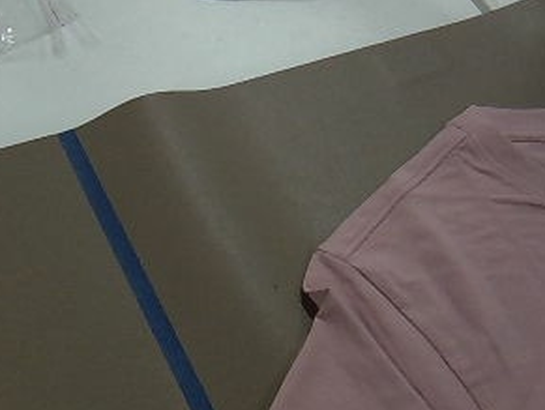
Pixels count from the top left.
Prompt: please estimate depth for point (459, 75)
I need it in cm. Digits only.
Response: 55.9

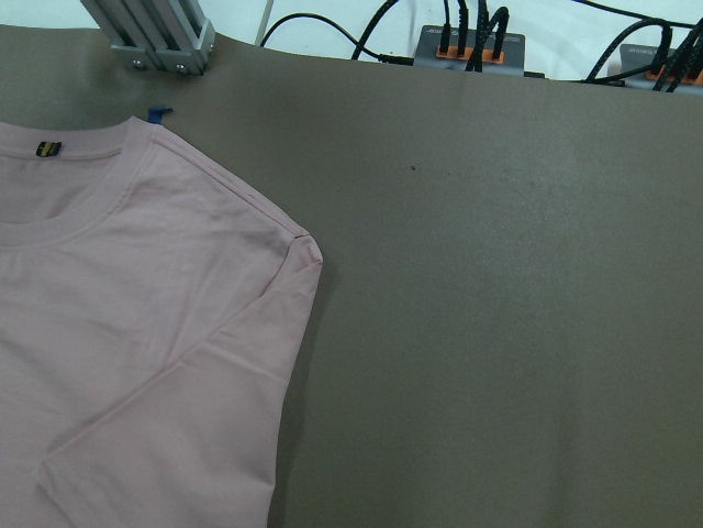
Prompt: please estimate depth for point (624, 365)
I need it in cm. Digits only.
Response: 28.8

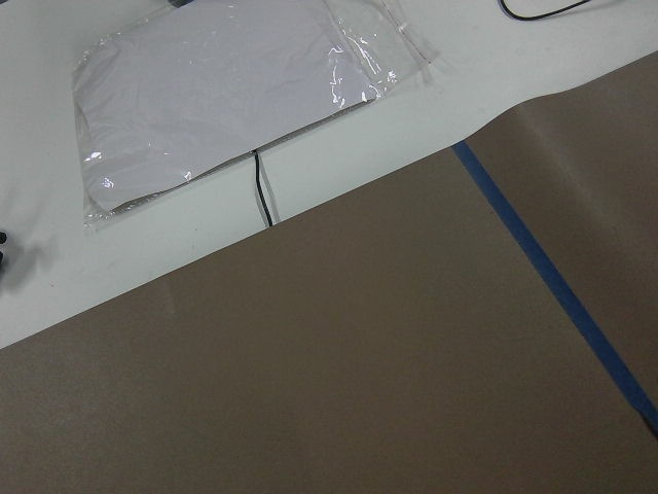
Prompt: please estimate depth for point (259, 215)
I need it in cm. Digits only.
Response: 48.1

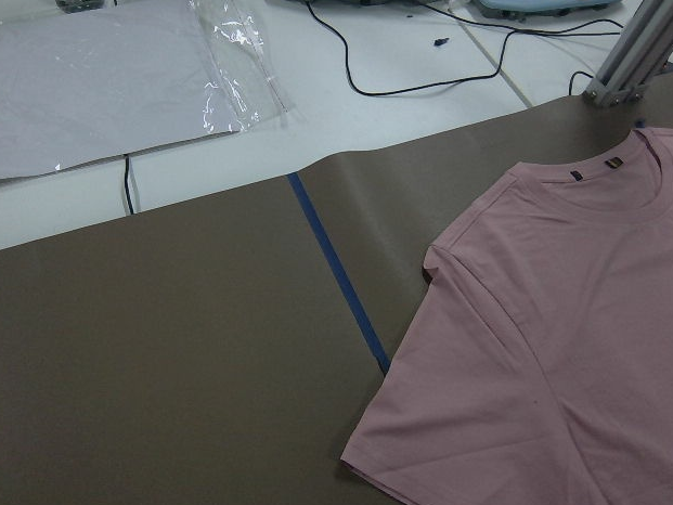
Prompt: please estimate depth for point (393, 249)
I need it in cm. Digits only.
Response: 45.7

